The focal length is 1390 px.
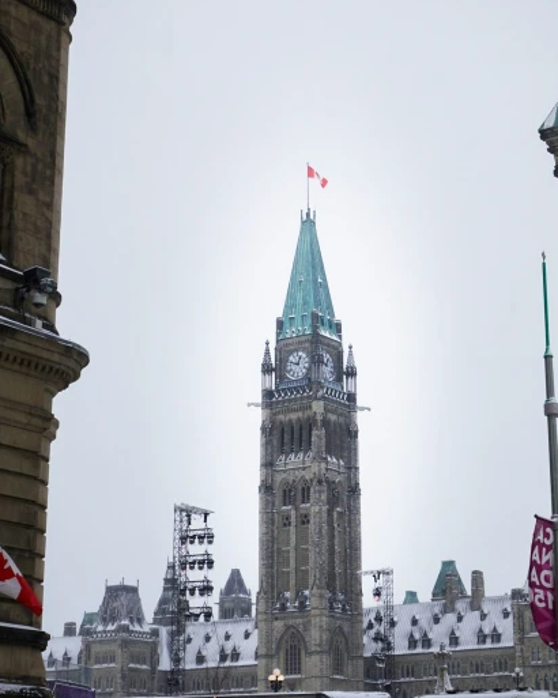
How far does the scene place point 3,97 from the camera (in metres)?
18.7

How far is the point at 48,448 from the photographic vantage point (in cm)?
1834

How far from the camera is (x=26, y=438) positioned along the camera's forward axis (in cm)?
1782

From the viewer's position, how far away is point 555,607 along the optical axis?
18.5 meters

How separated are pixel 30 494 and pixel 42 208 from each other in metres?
4.00

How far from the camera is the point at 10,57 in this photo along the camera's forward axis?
62.0 feet

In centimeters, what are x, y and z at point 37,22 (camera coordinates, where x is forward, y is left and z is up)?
(1956, 338, 458)

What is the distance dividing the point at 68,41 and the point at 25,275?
13.7 ft

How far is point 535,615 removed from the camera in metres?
18.5

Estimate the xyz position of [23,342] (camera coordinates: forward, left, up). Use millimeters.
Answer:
(17642, 3207, 87)

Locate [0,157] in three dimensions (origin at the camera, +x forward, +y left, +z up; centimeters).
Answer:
(1840, 366, 252)

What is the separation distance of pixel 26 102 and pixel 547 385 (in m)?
8.26

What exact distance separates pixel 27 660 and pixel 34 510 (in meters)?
1.83

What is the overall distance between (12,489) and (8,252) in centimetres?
313

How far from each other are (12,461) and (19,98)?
16.6 feet

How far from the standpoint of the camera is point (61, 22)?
20031 mm

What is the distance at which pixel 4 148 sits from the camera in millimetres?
18478

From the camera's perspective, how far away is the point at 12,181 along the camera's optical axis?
18.6 meters
